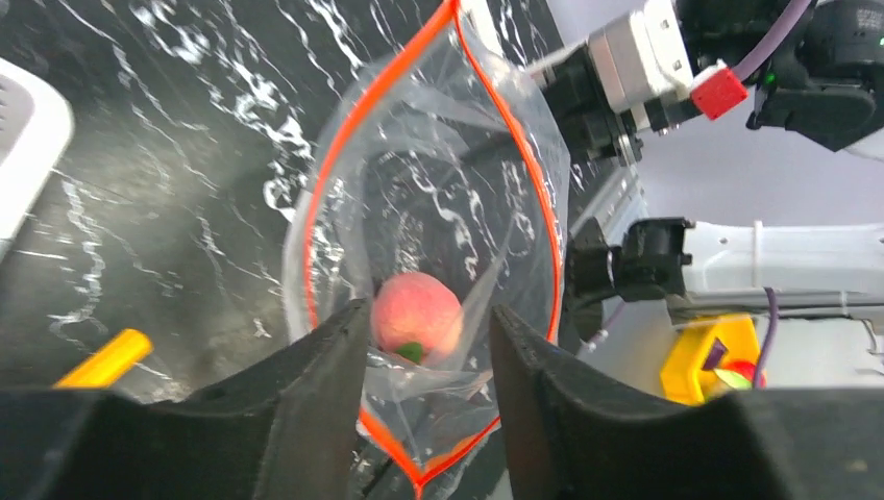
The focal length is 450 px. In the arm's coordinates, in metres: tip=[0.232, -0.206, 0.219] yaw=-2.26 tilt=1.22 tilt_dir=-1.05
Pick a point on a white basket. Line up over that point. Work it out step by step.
White basket: at (34, 109)
Going straight down, the gripper lands at: (214, 323)
Offset right in the image ≈ -0.104 m
Offset up in the image ≈ 0.079 m
Image right, in the arm's axes = (cos(yaw), sin(yaw)) = (cos(-2.26), sin(-2.26)) = (-0.636, -0.772)
Image up, in the arm's axes = (-sin(yaw), cos(yaw)) = (0.772, -0.636)
Move = offset right × image right + offset up × image up = -0.104 × (-0.636, -0.772) + 0.079 × (0.772, -0.636) = (0.127, 0.030) m
Goal = tip + move = (0.232, -0.206) + (0.127, 0.030) = (0.359, -0.176) m
Length of the move = √(0.127² + 0.030²) = 0.130 m
Lined up before moving (within 0.02 m)? 0.130 ≥ 0.02, so no
